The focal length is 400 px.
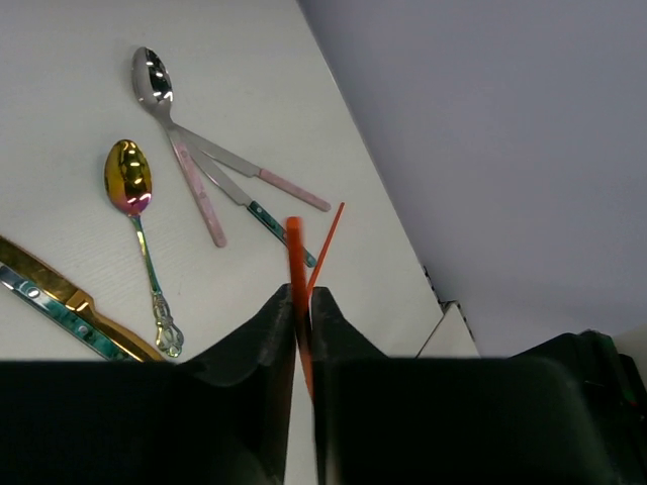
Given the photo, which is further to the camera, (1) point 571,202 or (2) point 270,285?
(1) point 571,202

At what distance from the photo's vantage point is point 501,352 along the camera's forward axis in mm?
729

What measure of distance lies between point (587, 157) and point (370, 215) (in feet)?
0.977

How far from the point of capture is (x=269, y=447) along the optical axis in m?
0.093

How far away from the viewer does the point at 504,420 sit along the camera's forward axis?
0.031m

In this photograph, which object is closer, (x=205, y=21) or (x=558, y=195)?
(x=205, y=21)

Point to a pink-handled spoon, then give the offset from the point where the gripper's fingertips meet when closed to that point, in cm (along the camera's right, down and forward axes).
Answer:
(168,122), offset (-15.1, -14.7, 25.8)

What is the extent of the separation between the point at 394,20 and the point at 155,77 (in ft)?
1.204

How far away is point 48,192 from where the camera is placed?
0.326 meters

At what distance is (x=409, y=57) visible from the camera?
1.908 feet

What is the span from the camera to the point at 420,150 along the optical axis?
0.640m

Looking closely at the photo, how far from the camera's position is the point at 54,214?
326 mm

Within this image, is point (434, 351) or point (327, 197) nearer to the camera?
point (327, 197)

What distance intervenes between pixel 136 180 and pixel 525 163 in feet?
1.655

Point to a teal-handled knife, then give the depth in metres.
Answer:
[265,217], 0.465 metres

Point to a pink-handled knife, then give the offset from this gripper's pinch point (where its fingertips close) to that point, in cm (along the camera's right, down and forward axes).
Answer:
(293,190), offset (-2.8, -9.1, 35.4)

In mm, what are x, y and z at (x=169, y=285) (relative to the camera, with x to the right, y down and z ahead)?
(-145, 35, 380)

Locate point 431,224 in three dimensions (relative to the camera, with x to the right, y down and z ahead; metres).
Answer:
(0.195, -0.042, 0.691)

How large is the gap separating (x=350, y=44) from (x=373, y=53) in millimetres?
43

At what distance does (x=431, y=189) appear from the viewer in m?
0.660
